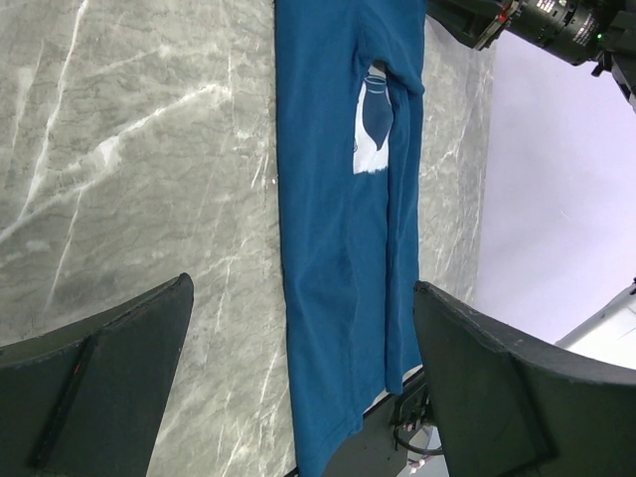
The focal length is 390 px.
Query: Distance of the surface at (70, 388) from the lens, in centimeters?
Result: About 7.7 centimeters from the camera.
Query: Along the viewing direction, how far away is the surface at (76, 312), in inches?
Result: About 7.5 inches from the camera.
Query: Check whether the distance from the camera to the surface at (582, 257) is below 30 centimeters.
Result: no
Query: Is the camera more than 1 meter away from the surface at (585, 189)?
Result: no
